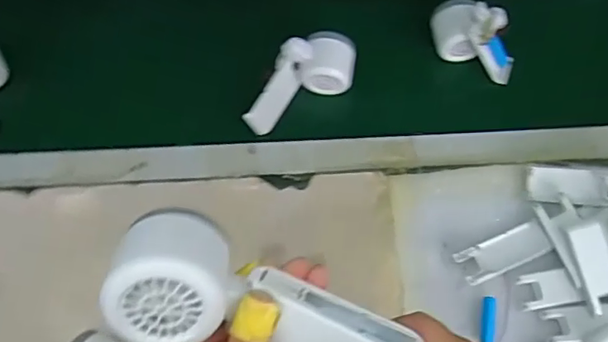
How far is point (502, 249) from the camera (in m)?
0.604
